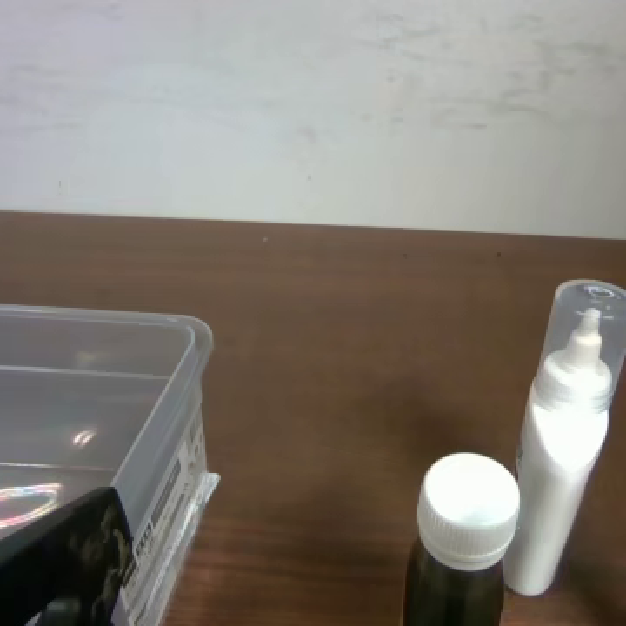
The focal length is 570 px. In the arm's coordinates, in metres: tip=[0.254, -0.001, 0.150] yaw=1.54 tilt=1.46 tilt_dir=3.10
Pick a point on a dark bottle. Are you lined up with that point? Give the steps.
Dark bottle: at (470, 492)
Going straight down, the gripper lands: below the picture
Offset right in the picture ≈ 0.023 m
Offset up in the picture ≈ 0.052 m
Picture right, in the arm's axes = (cos(yaw), sin(yaw)) = (cos(1.54), sin(1.54)) = (0.031, 1.000)
Picture up, in the arm's axes = (-sin(yaw), cos(yaw)) = (-1.000, 0.031)
Move = offset right * picture right + offset up * picture up = 0.023 * (0.031, 1.000) + 0.052 * (-1.000, 0.031) = (-0.051, 0.025) m
Target = tip + move = (0.254, -0.001) + (-0.051, 0.025) = (0.203, 0.024) m
Length of the move = sqrt((-0.051)^2 + 0.025^2) = 0.057 m
Lined up (within 0.02 m)? 0.057 >= 0.02, so no
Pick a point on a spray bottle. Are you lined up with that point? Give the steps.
Spray bottle: at (595, 310)
Going straight down, the gripper lands: below the picture
Offset right in the picture ≈ 0.073 m
Offset up in the picture ≈ 0.113 m
Picture right, in the arm's axes = (cos(yaw), sin(yaw)) = (cos(1.54), sin(1.54)) = (0.031, 1.000)
Picture up, in the arm's axes = (-sin(yaw), cos(yaw)) = (-1.000, 0.031)
Move = offset right * picture right + offset up * picture up = 0.073 * (0.031, 1.000) + 0.113 * (-1.000, 0.031) = (-0.111, 0.077) m
Target = tip + move = (0.254, -0.001) + (-0.111, 0.077) = (0.143, 0.076) m
Length of the move = sqrt((-0.111)^2 + 0.077^2) = 0.135 m
Lined up (within 0.02 m)? 0.135 >= 0.02, so no
